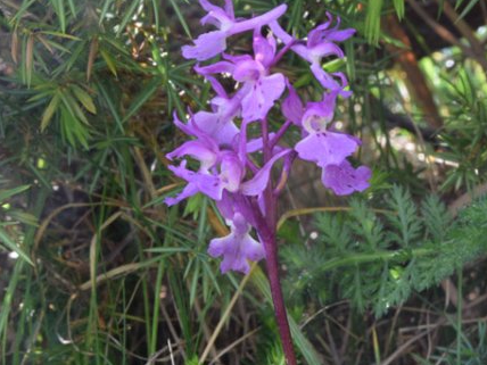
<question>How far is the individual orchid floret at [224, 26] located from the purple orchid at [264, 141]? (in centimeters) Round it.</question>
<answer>About 3cm.</answer>
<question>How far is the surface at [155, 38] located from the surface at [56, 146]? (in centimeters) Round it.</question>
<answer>About 4cm.</answer>
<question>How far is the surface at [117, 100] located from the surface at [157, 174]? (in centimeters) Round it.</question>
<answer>About 3cm.</answer>
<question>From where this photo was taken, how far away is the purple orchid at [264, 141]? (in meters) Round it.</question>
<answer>About 0.37m.</answer>
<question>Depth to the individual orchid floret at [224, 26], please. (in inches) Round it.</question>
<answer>About 15in.</answer>
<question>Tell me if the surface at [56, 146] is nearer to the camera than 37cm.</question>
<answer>No.</answer>
